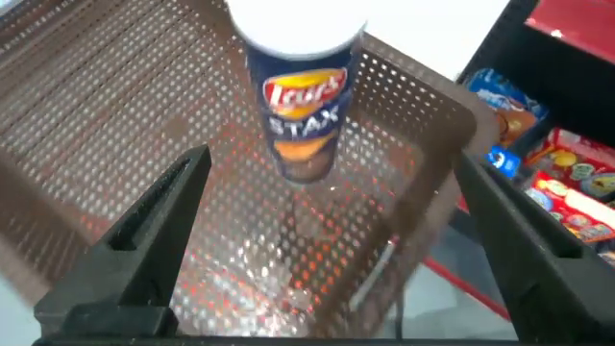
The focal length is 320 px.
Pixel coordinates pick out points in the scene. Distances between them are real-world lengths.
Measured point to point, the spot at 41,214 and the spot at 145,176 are ninety-eight millimetres apart.
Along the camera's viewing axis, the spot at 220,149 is three hundred forty-nine millimetres out.
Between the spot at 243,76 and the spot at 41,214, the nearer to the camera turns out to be the spot at 41,214.
